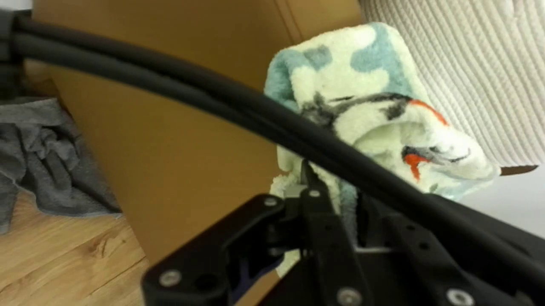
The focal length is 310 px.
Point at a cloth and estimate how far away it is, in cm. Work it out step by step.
Location: (48, 166)
Endpoints: (38, 98), (58, 214)
Span in pixels = sqrt((58 - 38)^2 + (214 - 98)^2) = 118 px
Physical span: about 25.3 cm
Distance from the camera = focal length * physical span / span in pixels = 310 * 25.3 / 118 = 66.5 cm
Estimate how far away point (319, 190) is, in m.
0.132
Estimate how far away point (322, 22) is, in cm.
24.2
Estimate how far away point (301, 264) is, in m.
0.091
